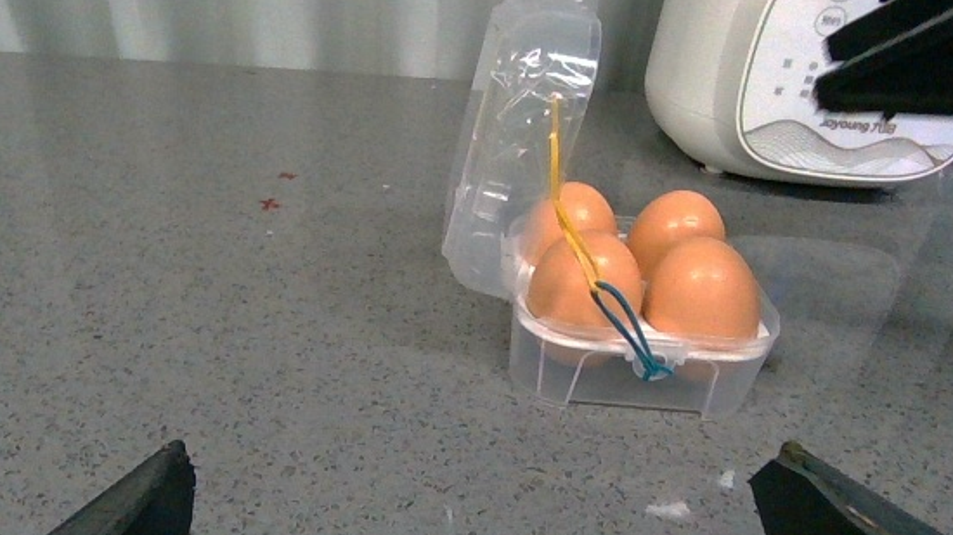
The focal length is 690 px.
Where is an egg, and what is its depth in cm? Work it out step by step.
Pixel: (700, 293)
Edges: (647, 288), (758, 288)
Apparent size = 758 − 647 = 111 px
Real size ≈ 3.9 cm
Distance from the camera = focal length × real size ÷ apparent size = 690 × 3.9 ÷ 111 = 24.2 cm
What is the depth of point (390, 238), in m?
0.385
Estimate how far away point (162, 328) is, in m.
0.299
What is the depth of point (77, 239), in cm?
36.7
